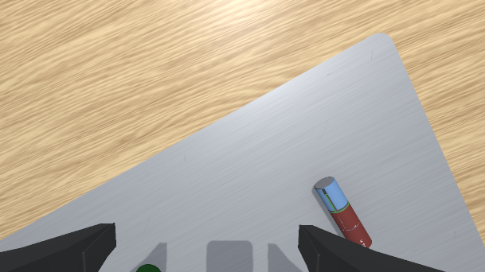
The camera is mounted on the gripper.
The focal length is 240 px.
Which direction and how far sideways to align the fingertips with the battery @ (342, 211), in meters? Right by 0.102 m.
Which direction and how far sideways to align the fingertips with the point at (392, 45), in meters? Right by 0.143 m.
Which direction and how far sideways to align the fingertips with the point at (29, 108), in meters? Left by 0.164 m.
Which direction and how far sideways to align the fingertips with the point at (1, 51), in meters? Left by 0.183 m.
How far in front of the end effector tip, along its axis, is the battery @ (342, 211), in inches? About 3.3 in.
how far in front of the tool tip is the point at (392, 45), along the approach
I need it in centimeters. About 10.1 cm.
